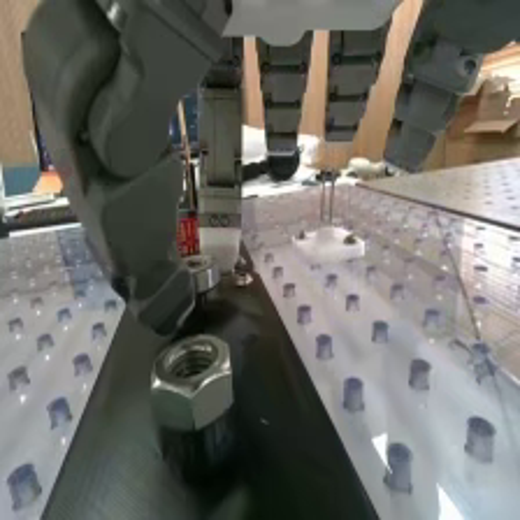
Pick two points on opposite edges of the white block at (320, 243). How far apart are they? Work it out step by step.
Physical span ≈ 4.3 cm
Edges: (295, 243), (363, 243)
Apparent span = 363 − 295 = 68 px
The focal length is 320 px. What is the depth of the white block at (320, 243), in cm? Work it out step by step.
Depth = focal length × physical span / apparent span = 320 × 4.3 / 68 = 20.2 cm
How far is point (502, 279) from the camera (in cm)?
15.6
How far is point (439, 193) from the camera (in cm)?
33.8
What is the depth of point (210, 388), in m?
0.072
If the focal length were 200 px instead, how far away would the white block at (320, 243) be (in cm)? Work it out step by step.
Depth = focal length × physical span / apparent span = 200 × 4.3 / 68 = 12.6 cm
